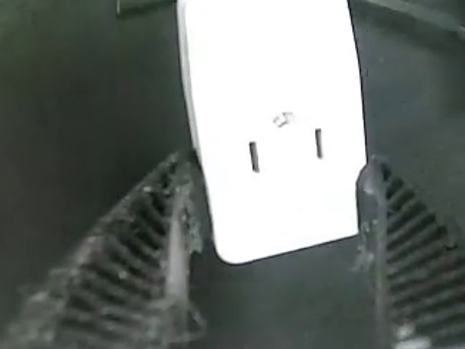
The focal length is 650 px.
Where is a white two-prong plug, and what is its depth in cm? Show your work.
Location: (266, 32)
Edges: (186, 106), (360, 82)
Size in pixels = sqrt((360 - 186)^2 + (106 - 82)^2) = 176 px
Actual size ≈ 3.4 cm
Depth = focal length * actual size / size in pixels = 650 * 3.4 / 176 = 12.6 cm
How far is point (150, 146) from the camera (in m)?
0.202
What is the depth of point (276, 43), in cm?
12.3
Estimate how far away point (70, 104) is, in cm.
19.5
